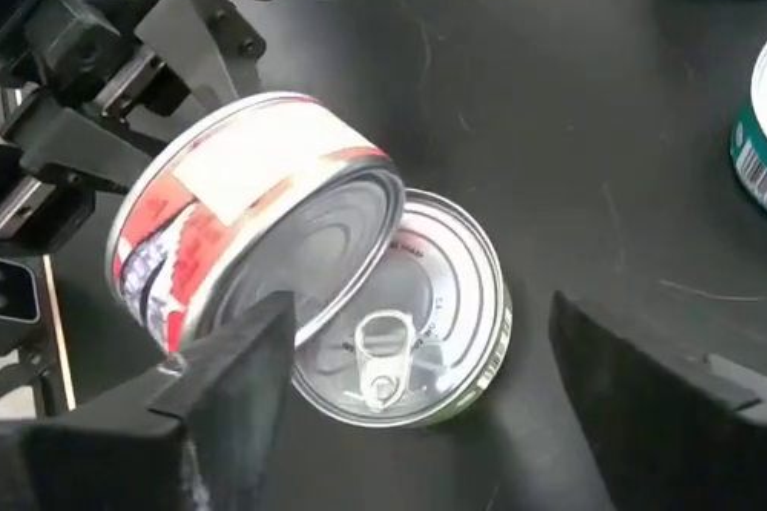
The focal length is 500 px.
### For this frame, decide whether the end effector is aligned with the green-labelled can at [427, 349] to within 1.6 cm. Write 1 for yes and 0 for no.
0

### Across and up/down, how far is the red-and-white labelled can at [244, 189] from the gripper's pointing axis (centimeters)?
Move 4.2 cm left and 2.5 cm up.

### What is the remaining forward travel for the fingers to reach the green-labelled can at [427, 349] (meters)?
0.042 m forward.

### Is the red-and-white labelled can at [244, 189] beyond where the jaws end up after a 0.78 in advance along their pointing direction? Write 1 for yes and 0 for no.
0

